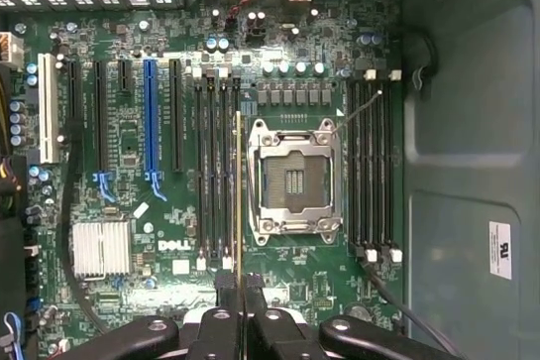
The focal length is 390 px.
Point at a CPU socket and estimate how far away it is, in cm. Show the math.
Pixel: (294, 172)
Edges: (293, 130), (295, 233)
Span in pixels = sqrt((295 - 293)^2 + (233 - 130)^2) = 103 px
Actual span ≈ 8.4 cm
Distance = focal length * actual span / span in pixels = 390 * 8.4 / 103 = 31.8 cm
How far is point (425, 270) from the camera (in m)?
0.298
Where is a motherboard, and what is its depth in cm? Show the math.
Pixel: (197, 129)
Edges: (29, 183), (400, 153)
Span in pixels = sqrt((400 - 29)^2 + (183 - 153)^2) = 372 px
Actual span ≈ 30.2 cm
Distance = focal length * actual span / span in pixels = 390 * 30.2 / 372 = 31.7 cm
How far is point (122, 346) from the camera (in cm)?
9.0
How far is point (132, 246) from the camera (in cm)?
32.1
